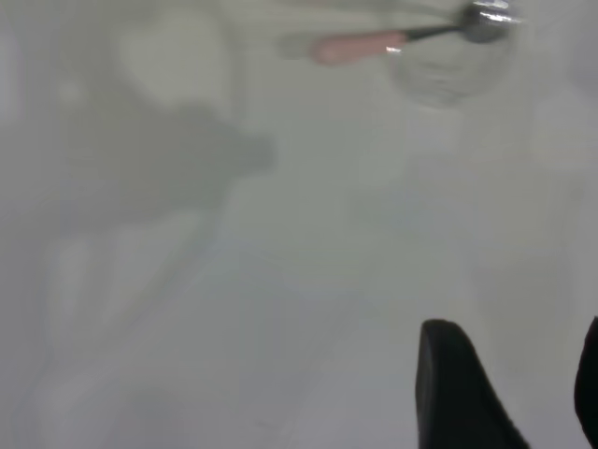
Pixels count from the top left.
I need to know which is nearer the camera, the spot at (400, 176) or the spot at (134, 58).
I'd say the spot at (134, 58).

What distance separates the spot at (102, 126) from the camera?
Maybe 12.0 inches.

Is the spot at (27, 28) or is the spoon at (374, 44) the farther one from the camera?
The spoon at (374, 44) is the more distant one.

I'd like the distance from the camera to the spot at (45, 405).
Maybe 13.1 inches.

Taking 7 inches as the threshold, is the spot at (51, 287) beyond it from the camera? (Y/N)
Y

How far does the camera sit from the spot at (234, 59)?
I'd say 12.5 inches.

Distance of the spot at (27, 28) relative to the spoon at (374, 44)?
Around 7.3 inches, point to point.

